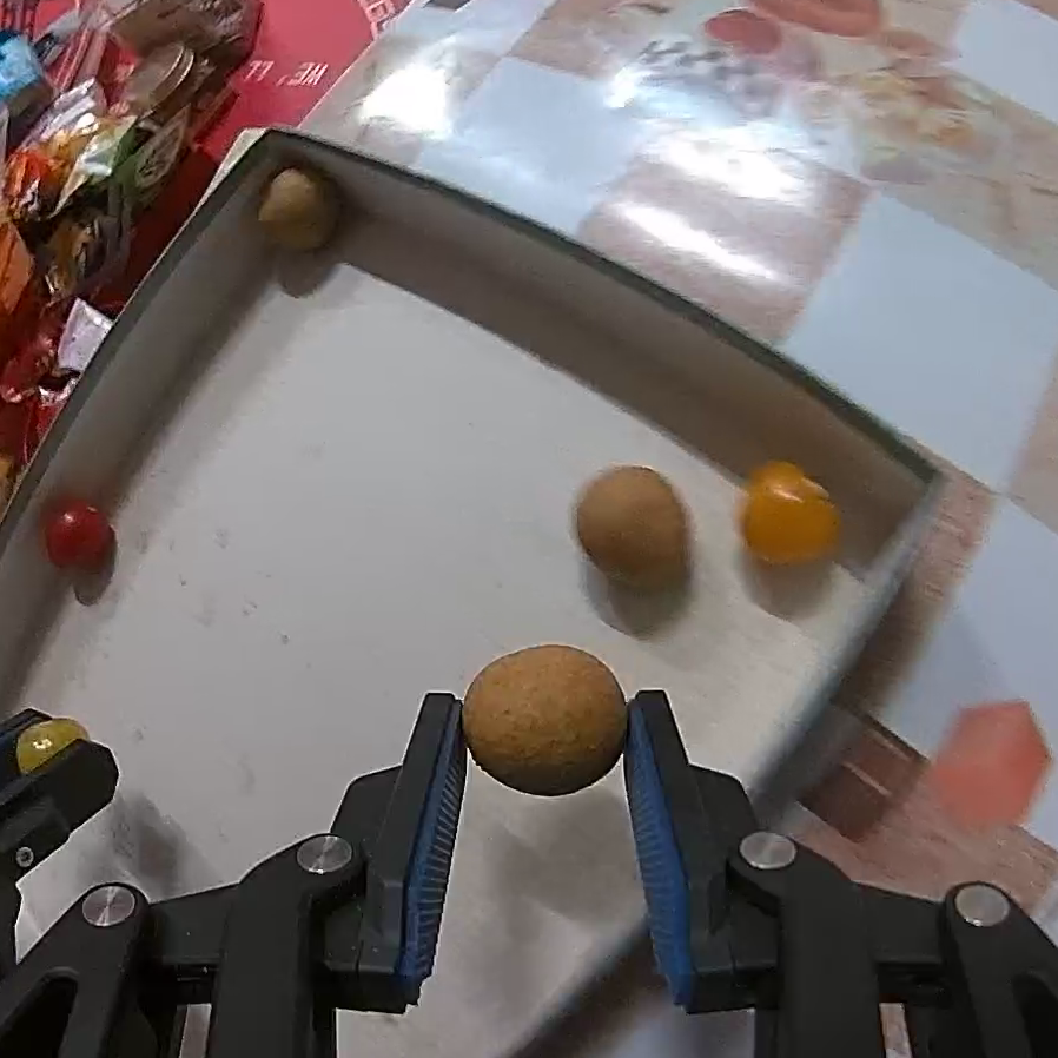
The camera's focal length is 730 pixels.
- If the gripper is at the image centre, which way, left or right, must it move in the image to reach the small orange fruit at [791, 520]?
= right
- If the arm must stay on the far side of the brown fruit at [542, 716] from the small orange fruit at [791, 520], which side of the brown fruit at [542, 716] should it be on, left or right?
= left
